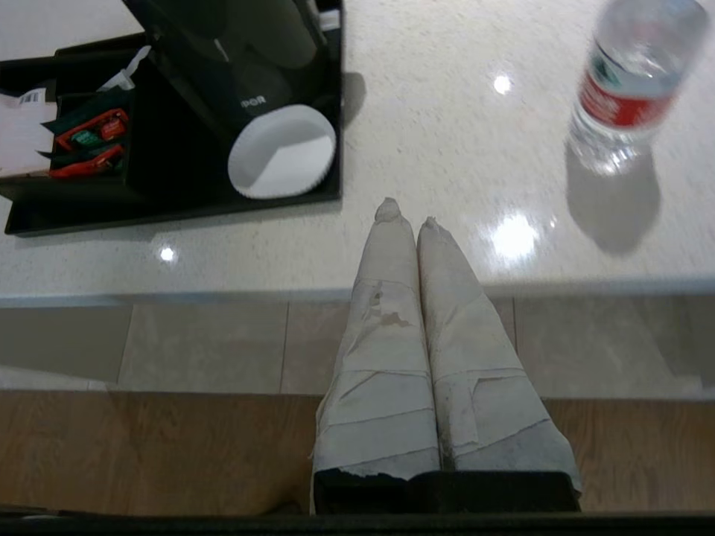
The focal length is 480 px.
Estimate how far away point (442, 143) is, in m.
0.42
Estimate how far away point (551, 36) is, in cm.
43.7
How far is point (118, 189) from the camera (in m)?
0.42
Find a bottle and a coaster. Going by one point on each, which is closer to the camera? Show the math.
Bottle: at (628, 83), depth ≈ 28.6 cm
Coaster: at (282, 151), depth ≈ 44.9 cm
Depths: 28.6 < 44.9
Answer: bottle
